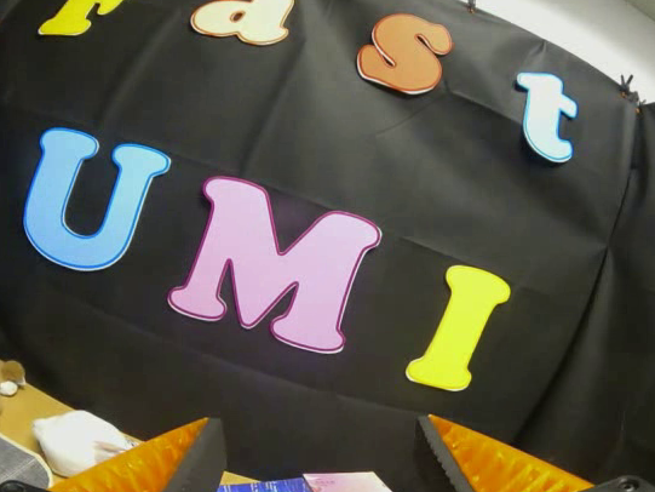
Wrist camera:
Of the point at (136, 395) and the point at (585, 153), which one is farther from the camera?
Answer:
the point at (585, 153)
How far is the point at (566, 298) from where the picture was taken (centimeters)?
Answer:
84.7 centimeters
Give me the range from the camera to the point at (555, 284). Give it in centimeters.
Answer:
84.4 centimeters
